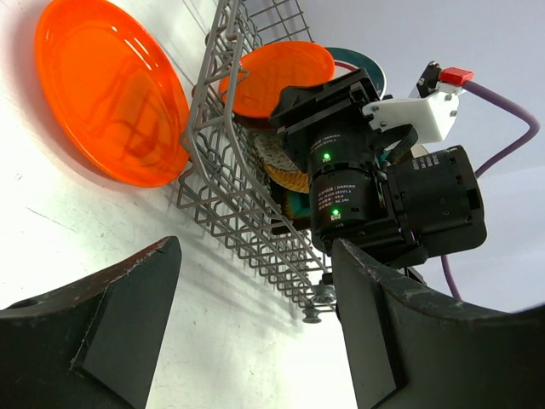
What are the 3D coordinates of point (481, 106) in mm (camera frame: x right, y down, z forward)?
(483, -226, 742)

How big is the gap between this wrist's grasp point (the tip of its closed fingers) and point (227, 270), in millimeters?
238

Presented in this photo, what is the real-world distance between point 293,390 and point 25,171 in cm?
43.4

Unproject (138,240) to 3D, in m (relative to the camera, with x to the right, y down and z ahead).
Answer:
(-0.102, 0.026, 0.267)

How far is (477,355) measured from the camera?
0.165ft

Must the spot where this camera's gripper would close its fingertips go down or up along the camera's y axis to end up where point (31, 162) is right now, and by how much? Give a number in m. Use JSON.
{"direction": "up", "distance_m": 0.044}

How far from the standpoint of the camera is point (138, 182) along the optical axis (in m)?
0.253

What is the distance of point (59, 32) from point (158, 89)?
0.102 metres

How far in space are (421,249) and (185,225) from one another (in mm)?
209

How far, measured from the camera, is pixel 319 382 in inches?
22.56

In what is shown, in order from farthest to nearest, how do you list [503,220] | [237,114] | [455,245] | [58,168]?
1. [503,220]
2. [237,114]
3. [455,245]
4. [58,168]

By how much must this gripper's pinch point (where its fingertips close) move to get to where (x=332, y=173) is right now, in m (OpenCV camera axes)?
(0.058, -0.044, 0.116)

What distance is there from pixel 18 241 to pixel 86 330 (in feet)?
0.491

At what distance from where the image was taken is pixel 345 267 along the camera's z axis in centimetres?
12.2

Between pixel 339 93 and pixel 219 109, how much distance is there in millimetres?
171

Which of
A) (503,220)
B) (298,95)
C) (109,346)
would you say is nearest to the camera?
(109,346)

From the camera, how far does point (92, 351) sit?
0.077 metres

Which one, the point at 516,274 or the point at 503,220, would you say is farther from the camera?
the point at 503,220

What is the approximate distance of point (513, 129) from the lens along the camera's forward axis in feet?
2.627

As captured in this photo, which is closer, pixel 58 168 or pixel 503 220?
pixel 58 168

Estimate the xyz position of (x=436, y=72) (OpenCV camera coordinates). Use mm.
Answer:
(139, -110, 270)

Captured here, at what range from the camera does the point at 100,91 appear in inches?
10.09

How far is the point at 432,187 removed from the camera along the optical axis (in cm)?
22.4

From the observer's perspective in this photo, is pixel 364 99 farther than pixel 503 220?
No

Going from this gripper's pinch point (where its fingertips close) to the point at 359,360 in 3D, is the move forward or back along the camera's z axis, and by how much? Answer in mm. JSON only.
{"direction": "back", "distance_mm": 46}

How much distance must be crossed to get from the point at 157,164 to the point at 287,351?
334 mm

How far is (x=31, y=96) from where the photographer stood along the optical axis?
210 millimetres
